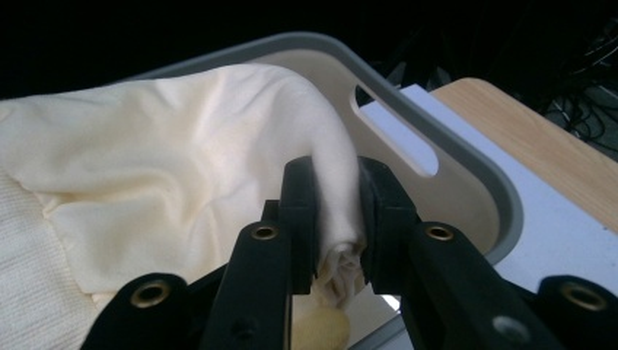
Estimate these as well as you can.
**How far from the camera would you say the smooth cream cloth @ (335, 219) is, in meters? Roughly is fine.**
0.09 m

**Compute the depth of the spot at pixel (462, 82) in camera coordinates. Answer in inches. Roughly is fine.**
14 in

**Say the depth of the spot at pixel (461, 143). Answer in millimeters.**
157 mm

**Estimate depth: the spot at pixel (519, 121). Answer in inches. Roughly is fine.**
13 in

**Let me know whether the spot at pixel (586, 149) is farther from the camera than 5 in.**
Yes

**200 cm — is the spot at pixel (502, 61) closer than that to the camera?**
Yes

